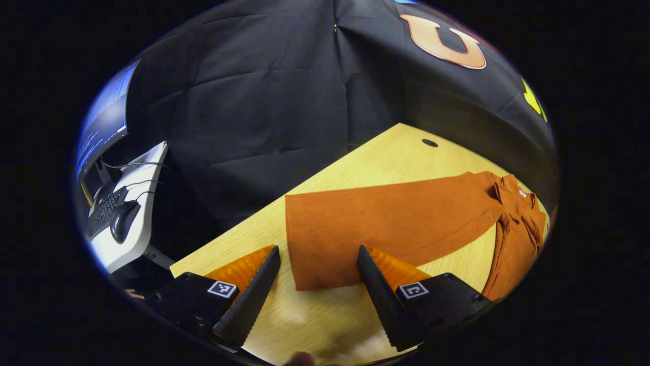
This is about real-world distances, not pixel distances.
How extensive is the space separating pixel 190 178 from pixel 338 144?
0.599 m

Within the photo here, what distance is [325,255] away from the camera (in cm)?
14.3

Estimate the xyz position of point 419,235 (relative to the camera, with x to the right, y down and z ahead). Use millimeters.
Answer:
(110, 64, 155)

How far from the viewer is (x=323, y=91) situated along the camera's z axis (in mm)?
472

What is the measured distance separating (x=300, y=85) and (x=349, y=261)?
1.829 ft

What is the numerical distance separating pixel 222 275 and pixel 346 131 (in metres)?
0.606

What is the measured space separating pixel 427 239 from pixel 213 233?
840 mm

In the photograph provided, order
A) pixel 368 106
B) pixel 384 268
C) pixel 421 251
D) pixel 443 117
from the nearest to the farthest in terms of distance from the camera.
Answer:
pixel 384 268 < pixel 421 251 < pixel 443 117 < pixel 368 106

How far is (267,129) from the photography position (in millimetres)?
490

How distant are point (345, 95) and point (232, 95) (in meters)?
0.388

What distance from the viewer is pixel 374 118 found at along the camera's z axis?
1.883 ft

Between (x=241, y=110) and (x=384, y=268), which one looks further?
(x=241, y=110)

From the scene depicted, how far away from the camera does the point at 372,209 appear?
0.190 metres

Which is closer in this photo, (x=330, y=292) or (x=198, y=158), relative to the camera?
(x=330, y=292)

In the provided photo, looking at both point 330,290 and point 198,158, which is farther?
point 198,158

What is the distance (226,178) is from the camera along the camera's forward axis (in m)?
0.527

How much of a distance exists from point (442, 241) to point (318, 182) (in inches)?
7.50

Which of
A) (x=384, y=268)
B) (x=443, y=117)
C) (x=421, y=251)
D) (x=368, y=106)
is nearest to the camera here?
(x=384, y=268)

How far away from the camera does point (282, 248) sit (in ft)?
0.492

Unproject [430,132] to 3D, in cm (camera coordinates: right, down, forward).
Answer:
(38.6, -21.9, 46.5)

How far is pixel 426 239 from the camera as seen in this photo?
150 mm

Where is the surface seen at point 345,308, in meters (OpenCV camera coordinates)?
(0.018, 0.116, 0.098)

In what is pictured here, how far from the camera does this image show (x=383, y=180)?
0.236m
